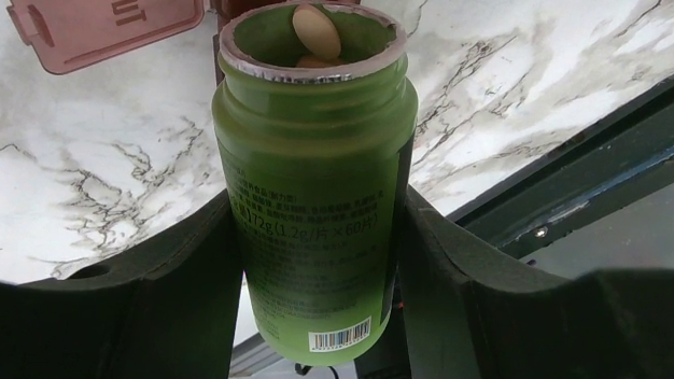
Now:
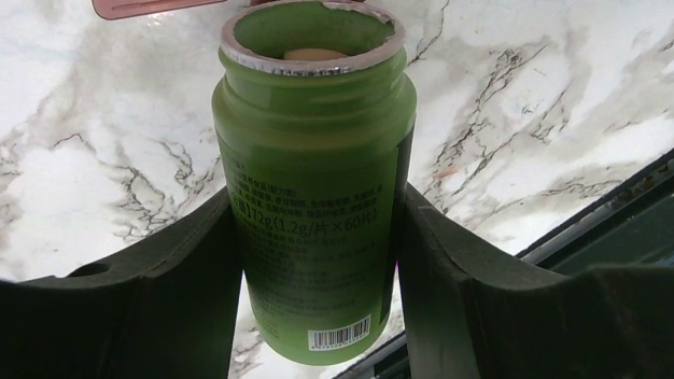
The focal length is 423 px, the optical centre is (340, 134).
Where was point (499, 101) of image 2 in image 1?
[465, 86]
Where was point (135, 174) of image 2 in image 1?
[86, 176]
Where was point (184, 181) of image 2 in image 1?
[142, 176]
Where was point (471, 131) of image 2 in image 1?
[436, 113]
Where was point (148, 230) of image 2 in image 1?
[104, 222]
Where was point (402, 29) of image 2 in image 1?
moved
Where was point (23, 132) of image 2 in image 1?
out of view
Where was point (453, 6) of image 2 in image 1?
[432, 4]
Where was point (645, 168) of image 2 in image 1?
[583, 130]
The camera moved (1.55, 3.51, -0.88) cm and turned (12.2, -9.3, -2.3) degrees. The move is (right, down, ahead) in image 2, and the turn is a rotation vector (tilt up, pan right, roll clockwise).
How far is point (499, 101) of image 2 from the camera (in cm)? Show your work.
In image 1: (465, 86)
Lens distortion: small
With the camera's turn undone = (465, 86) rotated by (-12.2, 9.3, 2.3) degrees = (544, 183)
Parallax in y = 183 - 101 = 82 px
Pixels from centre = 183 - 134 = 49 px
Depth = (focal length * move down - pixels from centre * move ahead) / parallax = (423 * 3.51 - 49 * (-0.88)) / 82 = (1484.73 - (-43.12)) / 82 = 1527.85 / 82 = 18.6 cm
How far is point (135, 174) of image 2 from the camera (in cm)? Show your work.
In image 1: (86, 176)
Lens distortion: small
With the camera's turn undone = (86, 176) rotated by (-12.2, 9.3, 2.3) degrees = (161, 255)
Parallax in y = 255 - 174 = 81 px
Pixels from centre = 255 - 134 = 121 px
Depth = (focal length * move down - pixels from centre * move ahead) / parallax = (423 * 3.51 - 121 * (-0.88)) / 81 = (1484.73 - (-106.48)) / 81 = 1591.21 / 81 = 19.6 cm
